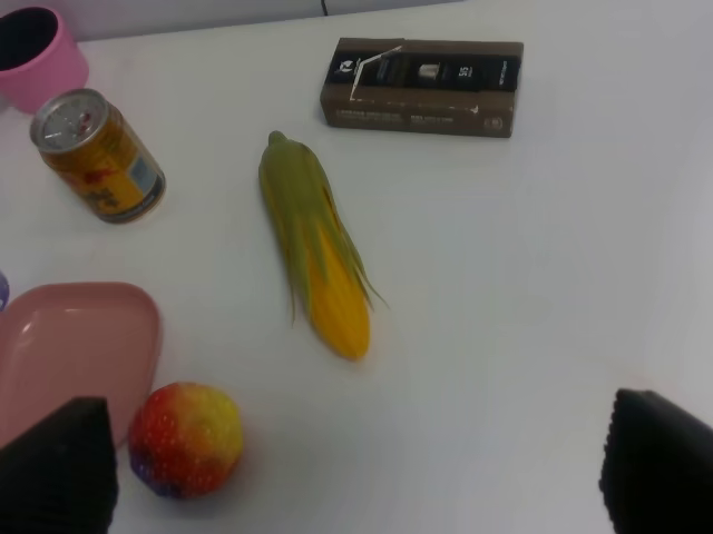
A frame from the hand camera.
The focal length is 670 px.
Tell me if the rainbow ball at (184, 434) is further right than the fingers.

no

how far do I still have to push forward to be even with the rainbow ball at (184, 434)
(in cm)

20.1

